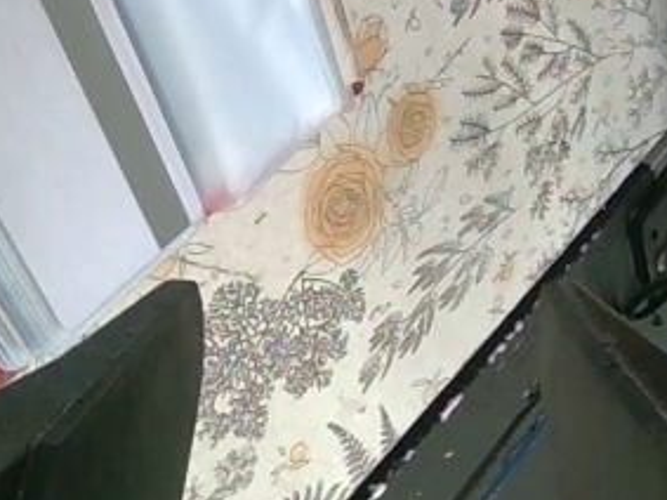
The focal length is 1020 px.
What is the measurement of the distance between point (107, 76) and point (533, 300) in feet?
0.85

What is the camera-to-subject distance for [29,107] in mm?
247

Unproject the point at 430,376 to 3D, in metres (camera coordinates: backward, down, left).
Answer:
(-0.419, 0.051, -0.040)

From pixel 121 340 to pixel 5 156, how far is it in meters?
0.14

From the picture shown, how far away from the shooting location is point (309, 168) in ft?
1.12

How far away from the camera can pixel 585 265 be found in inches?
19.14

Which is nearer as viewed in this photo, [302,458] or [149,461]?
[149,461]

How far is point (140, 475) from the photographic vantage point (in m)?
0.11

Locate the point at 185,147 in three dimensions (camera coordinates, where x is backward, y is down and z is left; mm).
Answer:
(-285, -29, 41)

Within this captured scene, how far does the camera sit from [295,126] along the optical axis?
30.7cm

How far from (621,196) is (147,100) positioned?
0.30 meters

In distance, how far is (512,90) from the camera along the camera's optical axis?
413mm

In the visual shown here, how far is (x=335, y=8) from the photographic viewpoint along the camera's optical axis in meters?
0.31

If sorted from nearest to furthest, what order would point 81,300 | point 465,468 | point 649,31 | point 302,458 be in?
point 81,300
point 302,458
point 465,468
point 649,31

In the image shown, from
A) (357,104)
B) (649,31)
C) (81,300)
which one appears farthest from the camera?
(649,31)

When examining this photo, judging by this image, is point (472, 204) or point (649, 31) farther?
point (649, 31)

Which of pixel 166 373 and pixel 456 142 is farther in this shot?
pixel 456 142

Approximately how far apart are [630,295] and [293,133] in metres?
0.28

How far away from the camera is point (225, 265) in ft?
1.07

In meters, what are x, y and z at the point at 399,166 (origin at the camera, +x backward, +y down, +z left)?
(-0.374, -0.031, -0.025)

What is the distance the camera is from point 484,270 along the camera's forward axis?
43.0cm

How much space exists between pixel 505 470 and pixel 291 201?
203mm

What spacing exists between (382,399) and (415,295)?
0.138 ft
